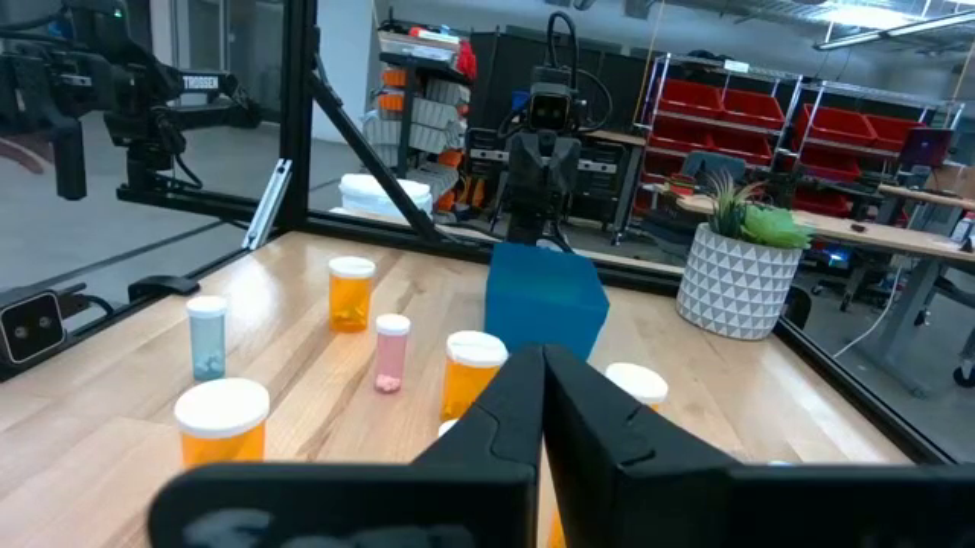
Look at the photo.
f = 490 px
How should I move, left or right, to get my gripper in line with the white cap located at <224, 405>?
left
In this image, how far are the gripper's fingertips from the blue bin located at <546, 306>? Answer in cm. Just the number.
37.2
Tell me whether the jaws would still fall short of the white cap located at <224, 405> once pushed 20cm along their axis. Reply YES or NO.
NO
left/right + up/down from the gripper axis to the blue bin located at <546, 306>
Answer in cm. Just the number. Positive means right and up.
[4.3, -14.0]
